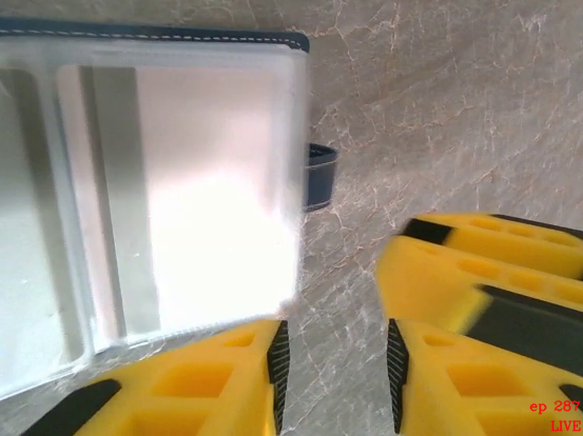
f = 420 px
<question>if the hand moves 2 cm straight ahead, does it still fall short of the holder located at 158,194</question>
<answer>yep</answer>
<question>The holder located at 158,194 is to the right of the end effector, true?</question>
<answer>nope</answer>
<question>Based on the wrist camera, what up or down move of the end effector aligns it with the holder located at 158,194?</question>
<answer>up 1.6 cm</answer>
